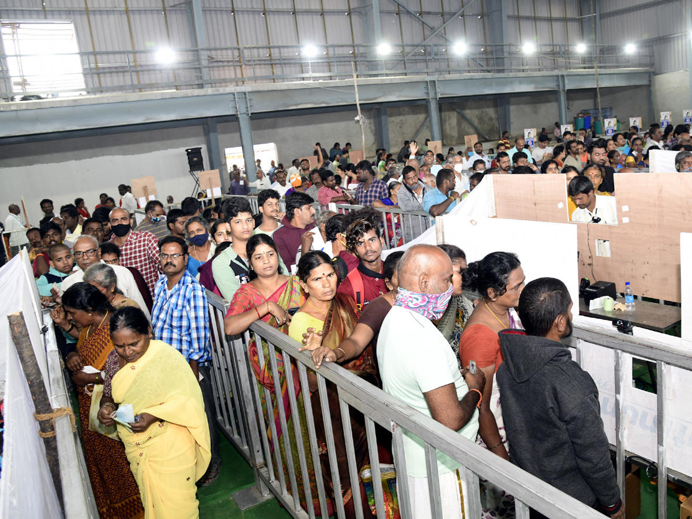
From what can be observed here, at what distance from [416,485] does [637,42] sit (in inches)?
1152

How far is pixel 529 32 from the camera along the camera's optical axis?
993 inches

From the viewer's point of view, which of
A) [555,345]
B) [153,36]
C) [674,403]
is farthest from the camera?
[153,36]

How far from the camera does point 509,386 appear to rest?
2219 millimetres

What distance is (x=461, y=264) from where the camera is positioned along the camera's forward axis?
10.2 ft

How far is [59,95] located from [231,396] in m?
16.2

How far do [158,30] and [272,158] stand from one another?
5627mm

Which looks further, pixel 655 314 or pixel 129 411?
pixel 655 314

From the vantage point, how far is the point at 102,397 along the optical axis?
2.96 metres

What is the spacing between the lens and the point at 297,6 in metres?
20.0

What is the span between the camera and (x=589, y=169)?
6.55m

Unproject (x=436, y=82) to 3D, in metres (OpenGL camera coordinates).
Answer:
(2.97, 5.81, -17.12)

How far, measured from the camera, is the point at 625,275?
4562 millimetres

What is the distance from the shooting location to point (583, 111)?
972 inches

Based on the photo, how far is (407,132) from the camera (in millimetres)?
21703

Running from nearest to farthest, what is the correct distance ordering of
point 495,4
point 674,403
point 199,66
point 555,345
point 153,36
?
point 555,345, point 674,403, point 199,66, point 153,36, point 495,4

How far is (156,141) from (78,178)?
2.58 meters

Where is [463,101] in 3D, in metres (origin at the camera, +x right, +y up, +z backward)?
(5.18, 6.97, -23.00)

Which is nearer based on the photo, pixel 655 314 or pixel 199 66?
pixel 655 314

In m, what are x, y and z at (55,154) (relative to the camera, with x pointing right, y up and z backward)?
(-8.41, 3.03, -15.08)

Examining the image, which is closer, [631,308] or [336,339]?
[336,339]

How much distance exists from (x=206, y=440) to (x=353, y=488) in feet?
3.61

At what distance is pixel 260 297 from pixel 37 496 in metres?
1.81
